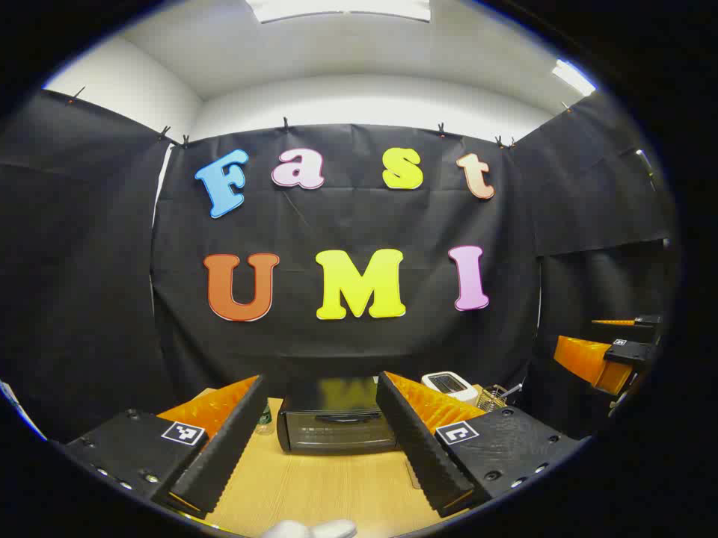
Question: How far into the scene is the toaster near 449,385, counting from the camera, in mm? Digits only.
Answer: 559

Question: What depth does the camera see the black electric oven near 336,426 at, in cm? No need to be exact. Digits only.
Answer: 41

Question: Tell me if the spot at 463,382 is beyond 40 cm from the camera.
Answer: yes

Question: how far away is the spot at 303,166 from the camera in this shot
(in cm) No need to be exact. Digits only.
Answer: 90

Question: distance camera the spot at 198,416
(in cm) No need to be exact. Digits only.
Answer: 7

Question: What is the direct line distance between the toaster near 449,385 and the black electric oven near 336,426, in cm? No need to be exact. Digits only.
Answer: 34

